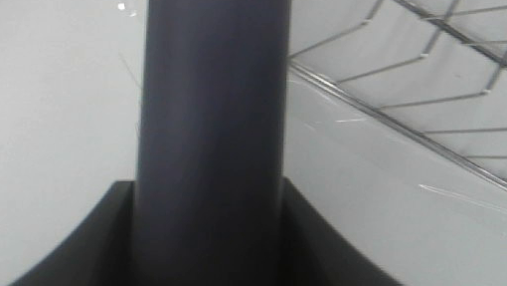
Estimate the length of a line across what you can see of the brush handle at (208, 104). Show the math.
Physical size ~ 2.7 cm
Opposite edges: (143, 101), (285, 108)
Size in pixels = sqrt((285 - 143)**2 + (108 - 101)**2) = 142 px
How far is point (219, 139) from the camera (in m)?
0.085
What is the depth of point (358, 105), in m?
0.341
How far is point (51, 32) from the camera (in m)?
0.310
